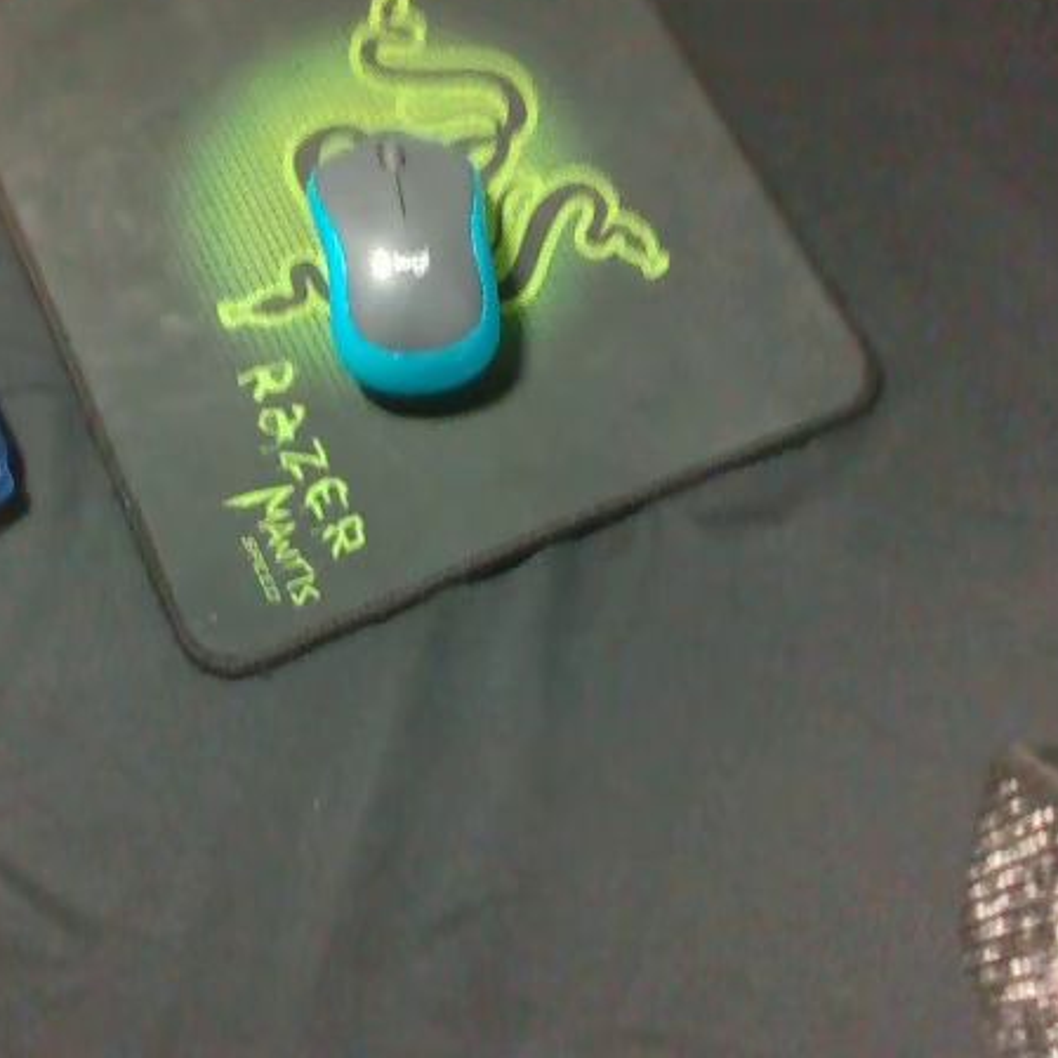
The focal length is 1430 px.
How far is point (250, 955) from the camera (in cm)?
41.5
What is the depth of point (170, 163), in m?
0.507
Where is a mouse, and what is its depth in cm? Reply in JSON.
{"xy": [397, 199], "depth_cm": 46.2}
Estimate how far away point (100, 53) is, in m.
0.523
